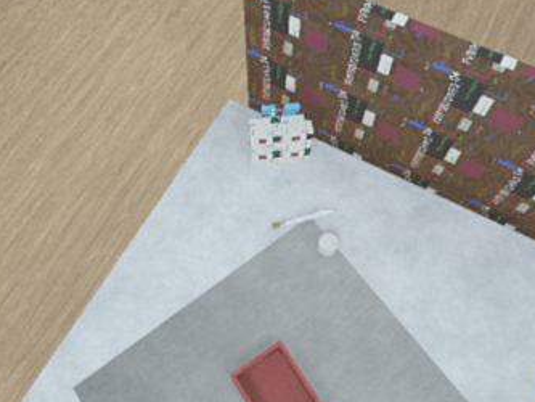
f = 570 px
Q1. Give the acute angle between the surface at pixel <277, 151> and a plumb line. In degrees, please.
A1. 0°.

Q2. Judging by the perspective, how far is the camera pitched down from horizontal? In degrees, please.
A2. 66°.

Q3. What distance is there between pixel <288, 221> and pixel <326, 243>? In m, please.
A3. 0.079 m.

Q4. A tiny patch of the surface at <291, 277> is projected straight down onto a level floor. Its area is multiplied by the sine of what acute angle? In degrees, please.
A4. 90°.

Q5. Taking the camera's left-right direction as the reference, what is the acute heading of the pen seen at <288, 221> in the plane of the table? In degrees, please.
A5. 16°.

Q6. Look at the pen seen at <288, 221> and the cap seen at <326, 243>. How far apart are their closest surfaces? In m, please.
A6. 0.039 m.

